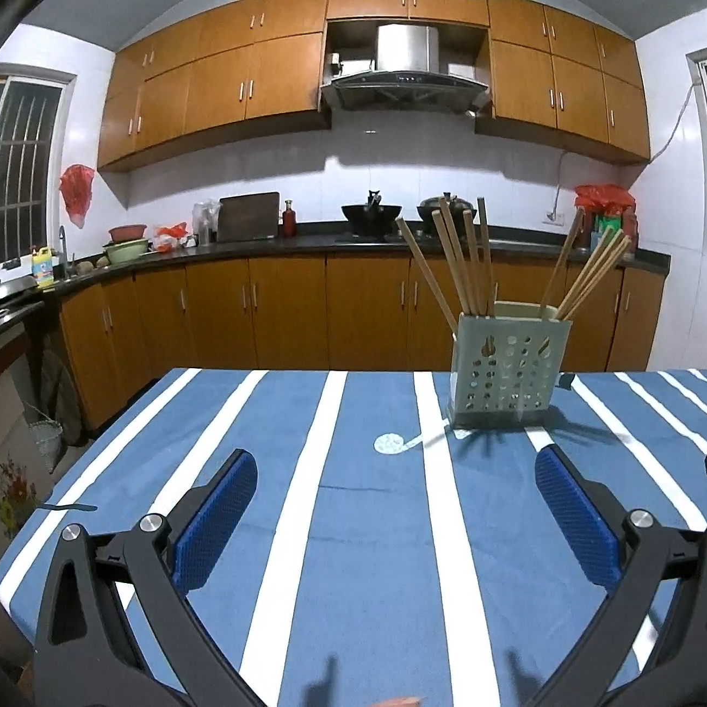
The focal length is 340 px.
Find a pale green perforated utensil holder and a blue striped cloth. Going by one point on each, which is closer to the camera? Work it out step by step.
Pale green perforated utensil holder: at (507, 357), depth ≈ 36.6 cm
Blue striped cloth: at (384, 565), depth ≈ 22.3 cm
Comparison: 22.3 < 36.6
Closer: blue striped cloth
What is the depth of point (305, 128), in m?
1.65
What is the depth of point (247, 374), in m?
0.51
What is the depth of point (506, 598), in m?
0.19
